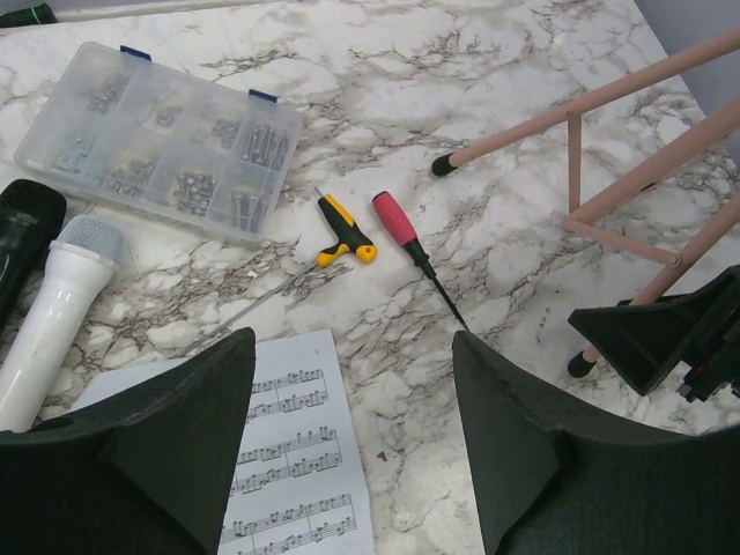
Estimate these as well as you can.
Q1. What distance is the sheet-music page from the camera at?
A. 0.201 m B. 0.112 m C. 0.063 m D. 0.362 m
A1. D. 0.362 m

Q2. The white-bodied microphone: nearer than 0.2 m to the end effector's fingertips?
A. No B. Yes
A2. A. No

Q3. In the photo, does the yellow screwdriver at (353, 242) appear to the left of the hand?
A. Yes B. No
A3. A. Yes

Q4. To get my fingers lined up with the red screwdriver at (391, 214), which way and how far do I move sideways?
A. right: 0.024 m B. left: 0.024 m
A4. A. right: 0.024 m

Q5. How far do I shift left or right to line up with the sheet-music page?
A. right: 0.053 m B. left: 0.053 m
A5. B. left: 0.053 m

